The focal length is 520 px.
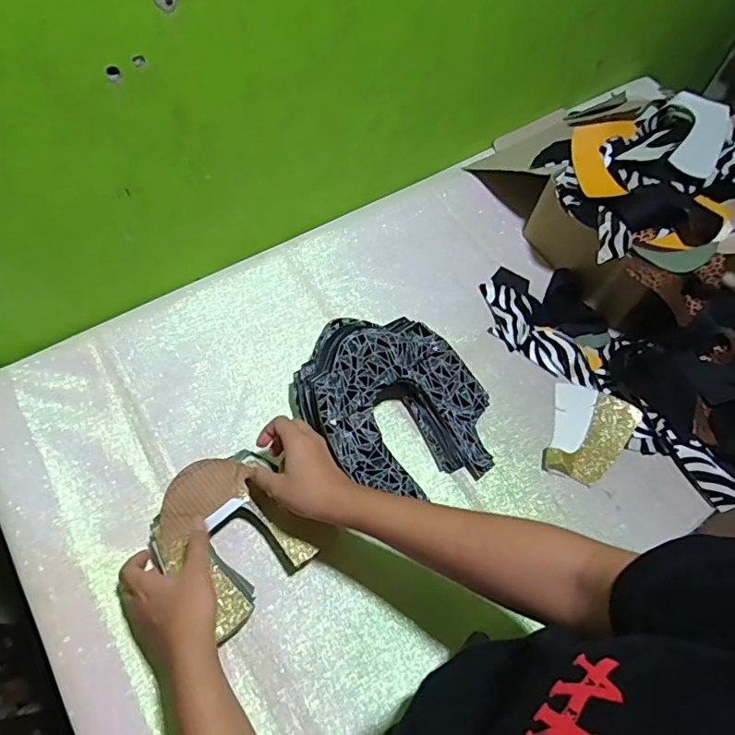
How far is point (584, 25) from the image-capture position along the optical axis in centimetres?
74.7

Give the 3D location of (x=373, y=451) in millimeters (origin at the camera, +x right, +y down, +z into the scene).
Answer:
(7, 94, 583)

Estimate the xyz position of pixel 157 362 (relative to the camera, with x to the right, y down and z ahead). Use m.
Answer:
(-0.261, -0.006, 0.648)

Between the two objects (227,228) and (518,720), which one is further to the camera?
(227,228)

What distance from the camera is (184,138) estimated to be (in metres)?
0.537

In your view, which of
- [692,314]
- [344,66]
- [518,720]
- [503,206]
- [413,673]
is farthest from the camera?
[503,206]

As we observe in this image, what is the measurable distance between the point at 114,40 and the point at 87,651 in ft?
1.790

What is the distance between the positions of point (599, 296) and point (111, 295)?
62.0 cm

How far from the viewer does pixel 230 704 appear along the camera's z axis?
0.394 meters

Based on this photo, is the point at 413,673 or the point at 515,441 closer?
the point at 413,673

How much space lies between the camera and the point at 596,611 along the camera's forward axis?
0.347 metres

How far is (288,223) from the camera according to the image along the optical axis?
2.371 feet

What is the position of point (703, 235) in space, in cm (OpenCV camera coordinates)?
(40.9, -16.1, 63.8)

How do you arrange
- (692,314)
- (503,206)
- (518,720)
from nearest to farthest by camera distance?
(518,720) → (692,314) → (503,206)

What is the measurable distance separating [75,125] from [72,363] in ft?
0.939

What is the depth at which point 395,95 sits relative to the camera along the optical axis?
662 mm

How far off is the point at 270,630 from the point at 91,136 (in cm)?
50.0

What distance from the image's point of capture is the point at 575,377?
668mm

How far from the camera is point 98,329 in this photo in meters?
0.654

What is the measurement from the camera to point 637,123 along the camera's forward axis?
2.371 ft

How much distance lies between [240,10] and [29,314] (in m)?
0.404

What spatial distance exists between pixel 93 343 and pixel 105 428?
0.380ft
